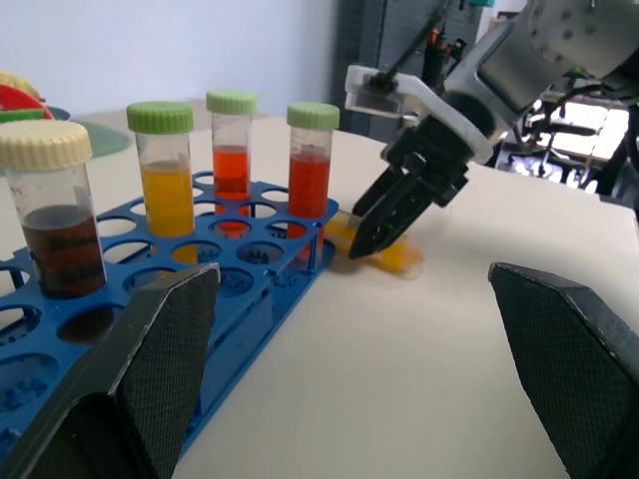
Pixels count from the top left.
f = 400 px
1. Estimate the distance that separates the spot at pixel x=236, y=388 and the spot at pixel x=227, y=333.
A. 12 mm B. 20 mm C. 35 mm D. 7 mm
C.
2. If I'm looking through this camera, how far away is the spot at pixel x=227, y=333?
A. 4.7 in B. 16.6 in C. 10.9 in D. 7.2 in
D.
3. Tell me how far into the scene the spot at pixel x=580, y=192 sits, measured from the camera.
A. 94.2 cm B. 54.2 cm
B.
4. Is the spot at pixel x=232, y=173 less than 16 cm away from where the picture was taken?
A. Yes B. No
B.
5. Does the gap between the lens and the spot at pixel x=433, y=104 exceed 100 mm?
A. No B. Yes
B.
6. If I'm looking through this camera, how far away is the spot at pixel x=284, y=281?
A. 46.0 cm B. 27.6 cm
B.
